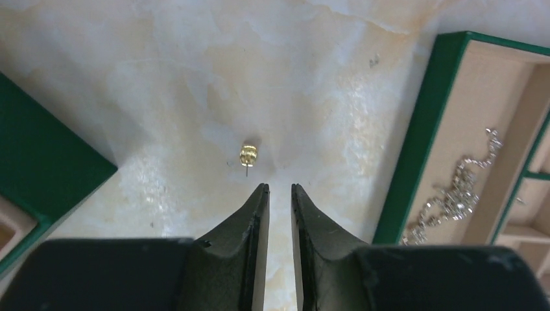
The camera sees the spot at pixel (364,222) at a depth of 189 millimetres.
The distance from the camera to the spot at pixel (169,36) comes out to 143 millimetres.
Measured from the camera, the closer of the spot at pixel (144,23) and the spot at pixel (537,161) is the spot at pixel (144,23).
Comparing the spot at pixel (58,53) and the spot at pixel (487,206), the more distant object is the spot at pixel (487,206).
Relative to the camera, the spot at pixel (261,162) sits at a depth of 169 millimetres.
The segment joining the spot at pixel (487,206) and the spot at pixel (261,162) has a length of 149 millimetres.
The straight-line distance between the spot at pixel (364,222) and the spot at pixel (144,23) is 176 millimetres.
